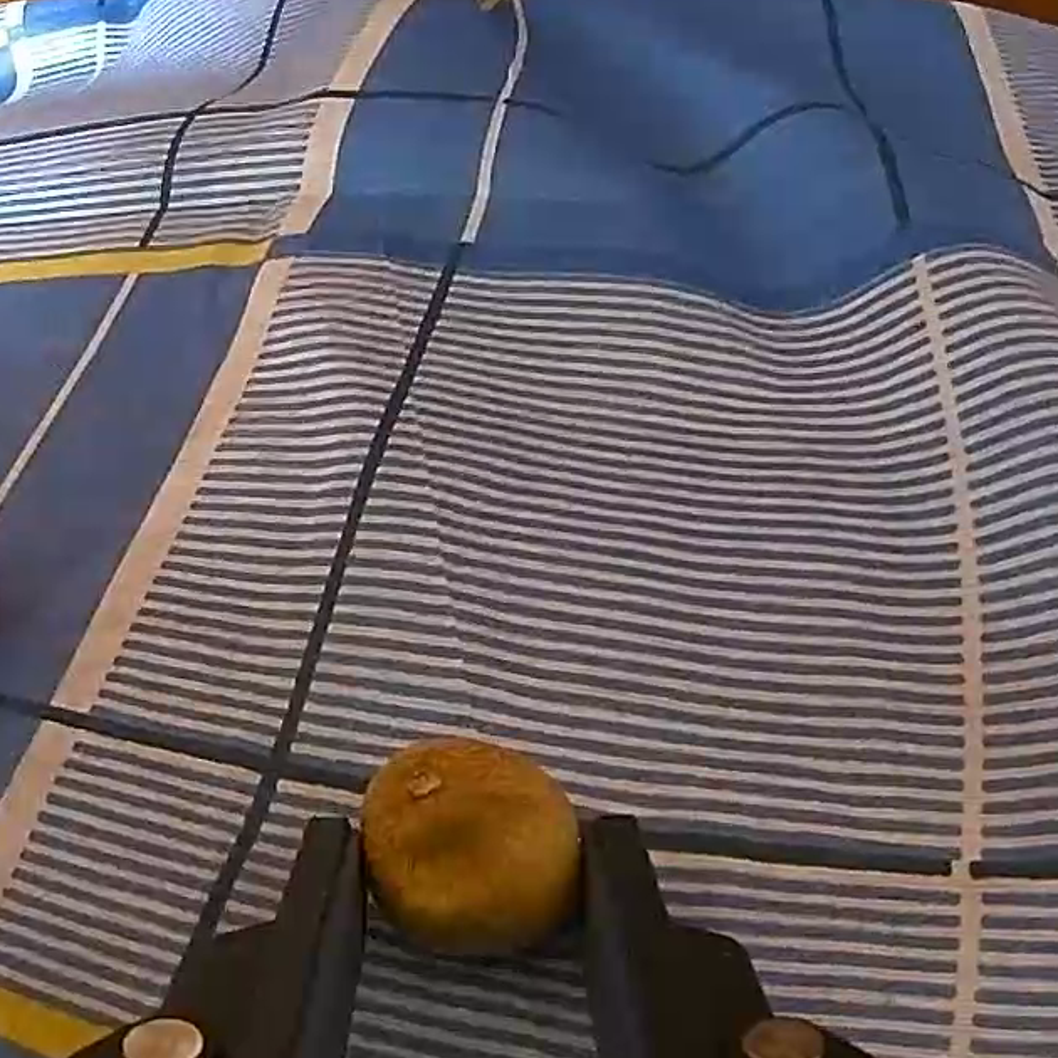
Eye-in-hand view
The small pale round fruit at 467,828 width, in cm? approximately 2.4 cm
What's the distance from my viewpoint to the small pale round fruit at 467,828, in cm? approximately 11.0 cm
